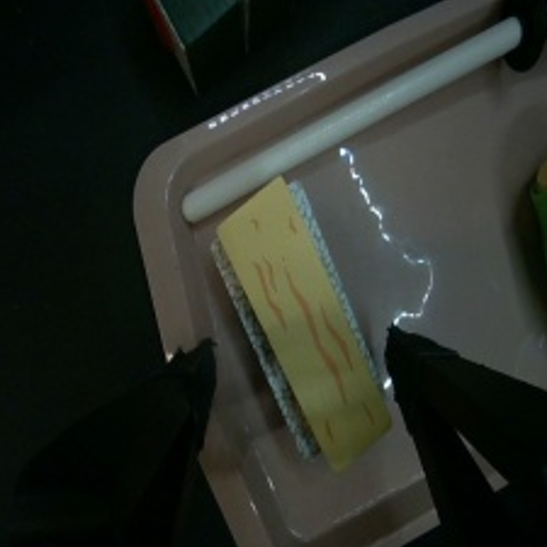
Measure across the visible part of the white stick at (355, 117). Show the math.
Actual span ≈ 13.9 cm
Opposite edges: (184, 211), (521, 27)
Span in the image = √((521 − 184)² + (211 − 27)²) = 384 px
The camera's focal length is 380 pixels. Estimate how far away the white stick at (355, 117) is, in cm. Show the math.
Depth = focal length × actual span / span in the image = 380 × 13.9 / 384 = 13.8 cm
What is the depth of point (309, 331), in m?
0.124
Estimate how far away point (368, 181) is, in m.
0.156
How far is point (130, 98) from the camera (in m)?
0.145
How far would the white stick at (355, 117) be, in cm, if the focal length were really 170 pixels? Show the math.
Depth = focal length × actual span / span in the image = 170 × 13.9 / 384 = 6.2 cm
